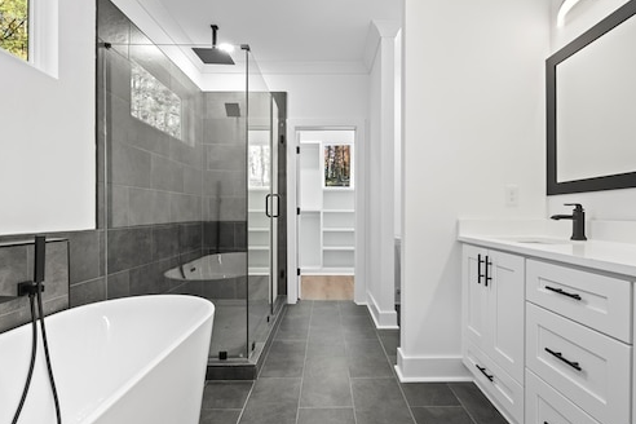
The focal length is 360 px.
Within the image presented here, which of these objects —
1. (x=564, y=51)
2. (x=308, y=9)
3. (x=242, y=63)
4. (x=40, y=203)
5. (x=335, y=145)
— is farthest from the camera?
(x=335, y=145)

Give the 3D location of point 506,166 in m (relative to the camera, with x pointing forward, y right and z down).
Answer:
(2.22, 1.17, -0.28)

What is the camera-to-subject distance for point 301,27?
129 inches

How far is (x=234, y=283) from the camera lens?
8.33 feet

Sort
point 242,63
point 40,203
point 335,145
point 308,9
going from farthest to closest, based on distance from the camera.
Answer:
1. point 335,145
2. point 308,9
3. point 242,63
4. point 40,203

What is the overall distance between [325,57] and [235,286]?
8.62 ft

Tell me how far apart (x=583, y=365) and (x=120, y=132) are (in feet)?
8.45

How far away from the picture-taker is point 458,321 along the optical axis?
86.7 inches

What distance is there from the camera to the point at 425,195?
2227mm

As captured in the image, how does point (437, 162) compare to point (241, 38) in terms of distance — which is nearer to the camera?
point (437, 162)

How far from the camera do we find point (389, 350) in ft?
8.74

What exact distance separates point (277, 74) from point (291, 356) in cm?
297

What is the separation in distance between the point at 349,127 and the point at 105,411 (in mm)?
3589

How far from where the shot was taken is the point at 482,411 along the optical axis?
1822 millimetres

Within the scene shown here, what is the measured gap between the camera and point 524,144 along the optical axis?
222 cm

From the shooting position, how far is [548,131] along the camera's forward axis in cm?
218

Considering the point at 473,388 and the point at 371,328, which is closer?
the point at 473,388

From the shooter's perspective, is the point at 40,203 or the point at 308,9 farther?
the point at 308,9

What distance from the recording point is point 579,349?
46.0 inches

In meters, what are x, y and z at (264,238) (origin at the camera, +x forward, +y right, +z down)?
(3.06, -0.45, 0.23)

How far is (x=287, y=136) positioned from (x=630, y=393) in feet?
11.5

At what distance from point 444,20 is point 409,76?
42 centimetres

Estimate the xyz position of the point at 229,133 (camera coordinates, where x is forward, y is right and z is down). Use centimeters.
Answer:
(260, -63, -56)
